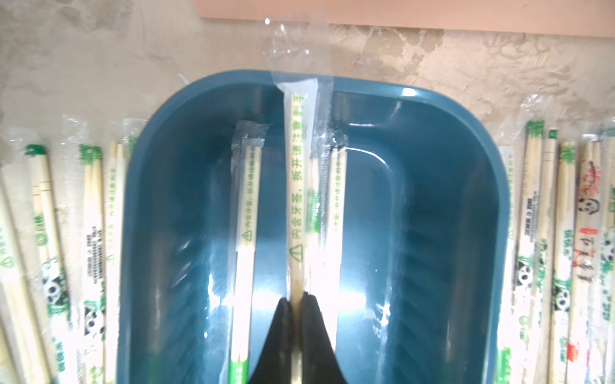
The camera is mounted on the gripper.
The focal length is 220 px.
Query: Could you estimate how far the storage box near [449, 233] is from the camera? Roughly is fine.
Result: 0.12 meters.
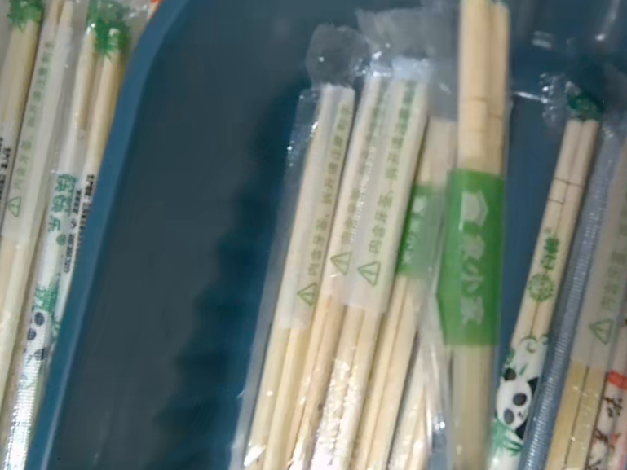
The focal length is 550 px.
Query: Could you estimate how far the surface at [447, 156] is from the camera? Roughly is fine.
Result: 0.16 meters.
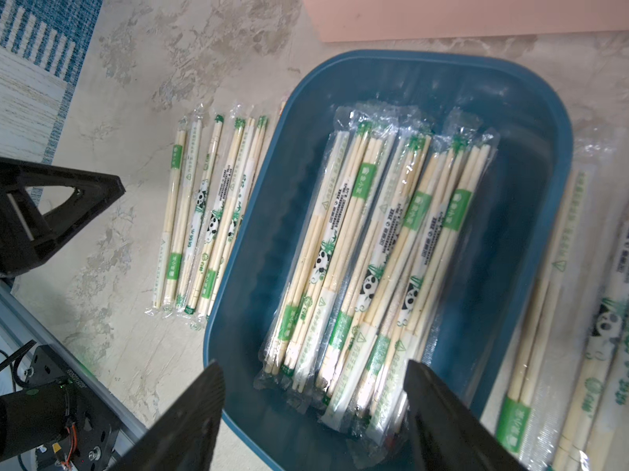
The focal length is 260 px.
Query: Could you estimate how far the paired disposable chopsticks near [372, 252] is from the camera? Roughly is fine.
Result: 0.21 meters.
